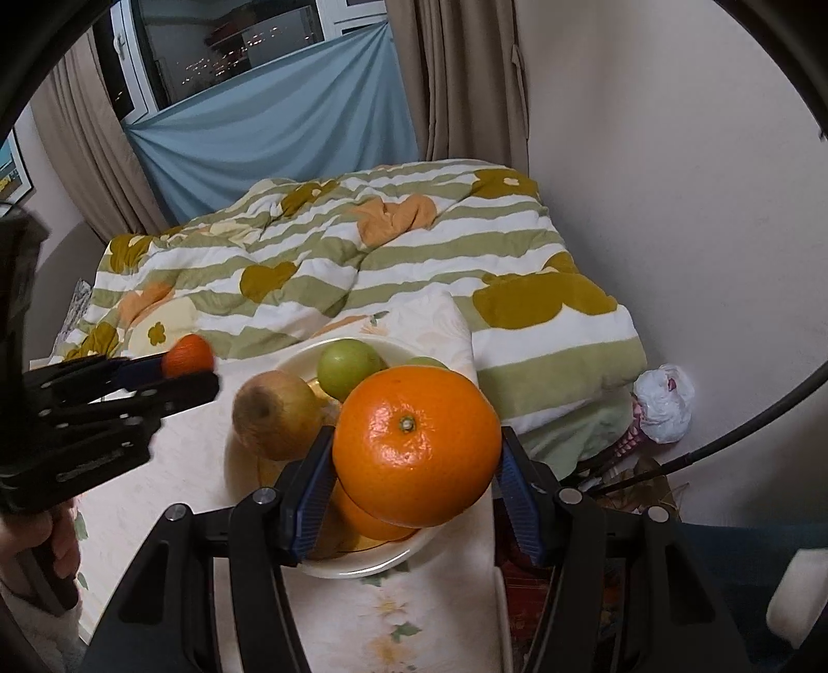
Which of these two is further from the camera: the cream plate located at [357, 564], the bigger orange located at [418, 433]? the cream plate
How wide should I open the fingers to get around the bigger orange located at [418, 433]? 5.2 centimetres
